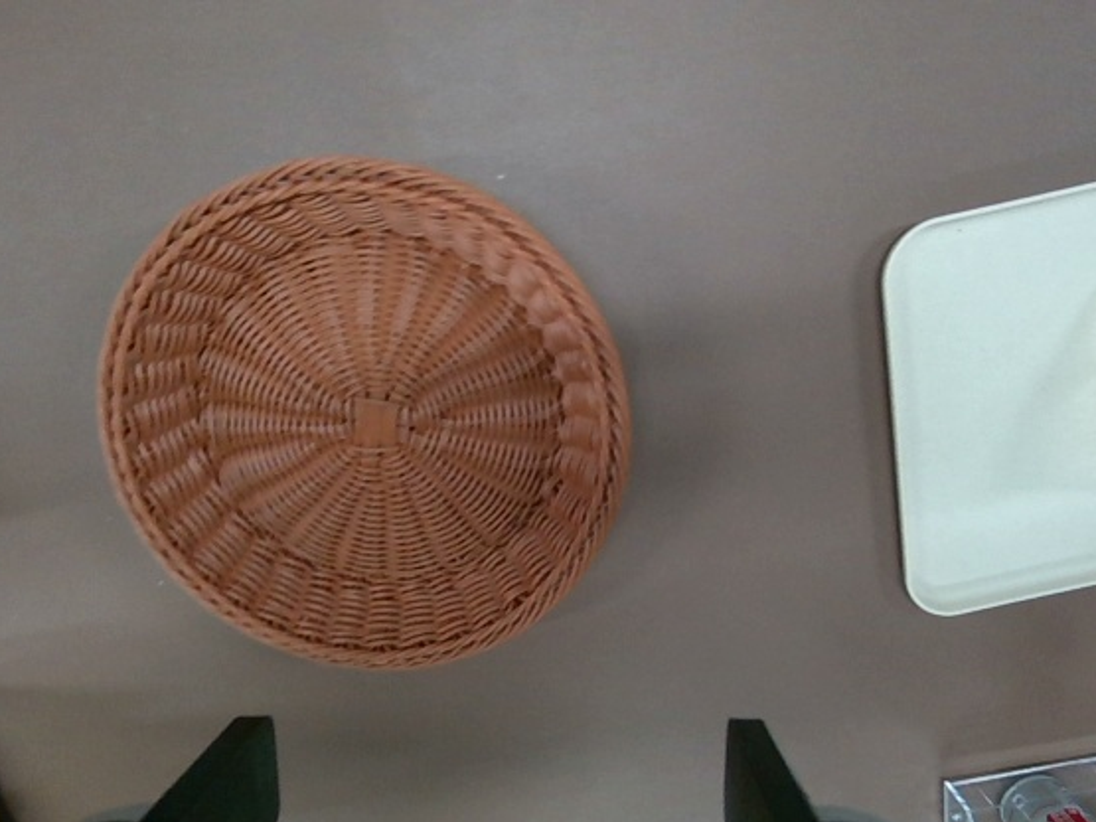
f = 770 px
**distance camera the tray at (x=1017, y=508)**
51.4 cm

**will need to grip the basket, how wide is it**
28.7 cm

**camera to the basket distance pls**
45.9 cm

